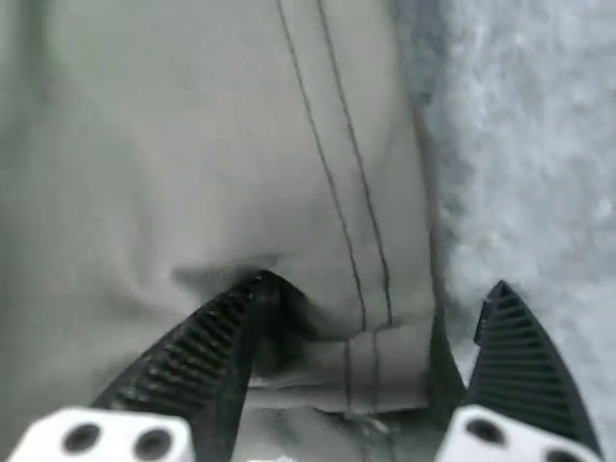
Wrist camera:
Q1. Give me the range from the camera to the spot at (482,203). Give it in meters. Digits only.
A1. 0.110

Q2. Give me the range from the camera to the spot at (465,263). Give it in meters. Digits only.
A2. 0.116

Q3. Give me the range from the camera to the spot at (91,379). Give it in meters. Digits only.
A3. 0.139

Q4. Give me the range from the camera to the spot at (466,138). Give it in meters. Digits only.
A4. 0.105

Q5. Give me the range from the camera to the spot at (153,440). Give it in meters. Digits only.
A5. 0.073

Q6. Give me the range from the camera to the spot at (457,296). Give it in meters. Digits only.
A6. 0.119

